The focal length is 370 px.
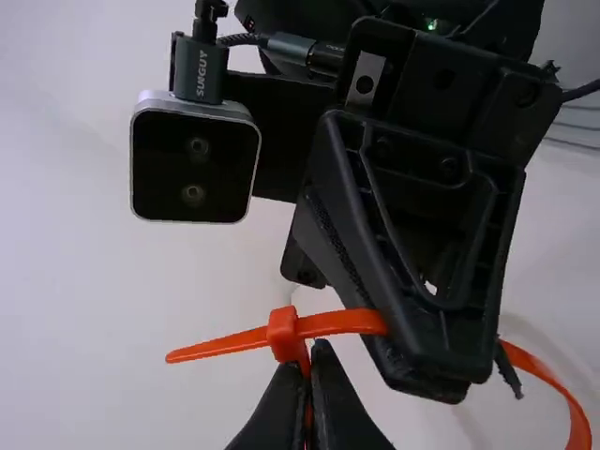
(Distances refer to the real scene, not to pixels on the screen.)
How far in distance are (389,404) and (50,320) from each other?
18.74 inches

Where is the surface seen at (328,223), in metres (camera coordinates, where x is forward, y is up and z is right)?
(0.105, 0.001, 0.006)

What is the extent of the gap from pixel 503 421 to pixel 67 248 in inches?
25.27

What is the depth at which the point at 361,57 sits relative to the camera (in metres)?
0.120

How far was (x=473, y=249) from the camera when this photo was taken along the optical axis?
3.35 inches

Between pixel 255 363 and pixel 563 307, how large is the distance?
527mm

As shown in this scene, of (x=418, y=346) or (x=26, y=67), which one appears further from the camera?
(x=26, y=67)

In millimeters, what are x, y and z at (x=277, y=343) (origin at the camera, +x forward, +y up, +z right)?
(76, -24, -6)

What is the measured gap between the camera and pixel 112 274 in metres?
0.601

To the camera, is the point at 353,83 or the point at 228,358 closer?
the point at 353,83

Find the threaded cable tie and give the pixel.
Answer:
[282, 334]

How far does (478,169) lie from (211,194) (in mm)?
92

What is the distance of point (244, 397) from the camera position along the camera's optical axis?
2.051ft

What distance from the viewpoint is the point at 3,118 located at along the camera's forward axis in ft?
2.219

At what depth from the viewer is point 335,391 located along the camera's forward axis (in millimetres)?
67

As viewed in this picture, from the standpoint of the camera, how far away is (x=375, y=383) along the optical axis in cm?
58.2

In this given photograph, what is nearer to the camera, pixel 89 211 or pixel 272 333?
pixel 272 333

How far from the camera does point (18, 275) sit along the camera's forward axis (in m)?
0.475
